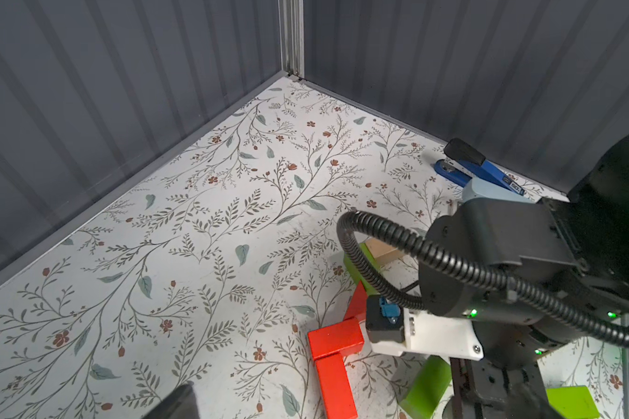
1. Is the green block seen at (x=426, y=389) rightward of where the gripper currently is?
Yes.
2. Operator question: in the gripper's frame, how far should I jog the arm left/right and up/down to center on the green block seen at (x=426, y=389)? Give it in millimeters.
77 millimeters right; 201 millimeters down.
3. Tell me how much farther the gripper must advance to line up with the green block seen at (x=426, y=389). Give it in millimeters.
151 millimeters forward.
